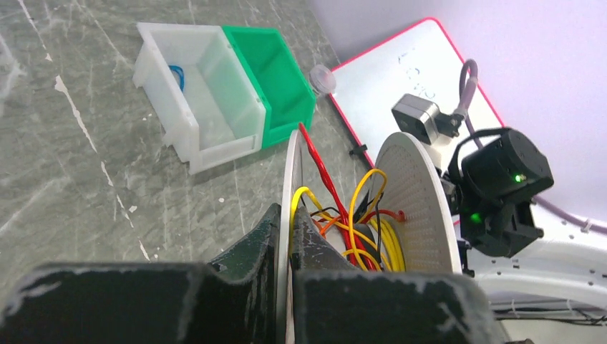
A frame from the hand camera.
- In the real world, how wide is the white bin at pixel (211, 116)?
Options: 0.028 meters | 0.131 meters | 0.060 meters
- 0.131 meters
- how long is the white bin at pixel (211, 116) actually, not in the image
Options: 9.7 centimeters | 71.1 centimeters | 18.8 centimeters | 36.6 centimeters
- 18.8 centimeters
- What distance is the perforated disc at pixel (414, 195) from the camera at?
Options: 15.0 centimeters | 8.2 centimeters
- 15.0 centimeters
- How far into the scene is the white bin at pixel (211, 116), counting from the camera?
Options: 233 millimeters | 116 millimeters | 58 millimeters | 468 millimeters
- 468 millimeters
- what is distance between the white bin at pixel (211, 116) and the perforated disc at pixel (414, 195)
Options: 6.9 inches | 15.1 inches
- 15.1 inches
